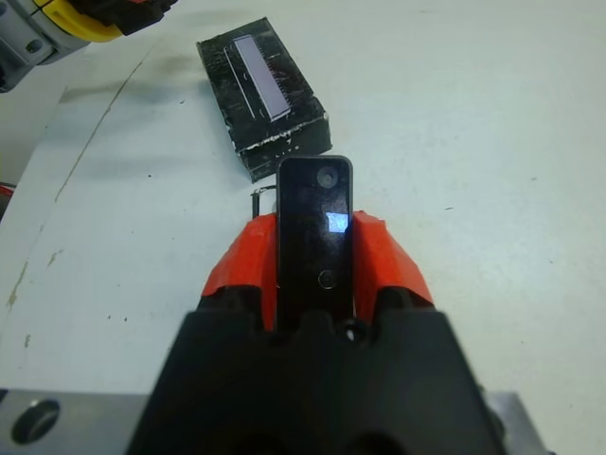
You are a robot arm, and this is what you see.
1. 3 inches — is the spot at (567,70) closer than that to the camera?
no
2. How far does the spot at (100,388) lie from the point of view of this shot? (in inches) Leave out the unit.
5.4
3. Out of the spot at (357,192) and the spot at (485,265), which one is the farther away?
spot at (357,192)
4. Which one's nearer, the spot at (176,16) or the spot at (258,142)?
spot at (258,142)
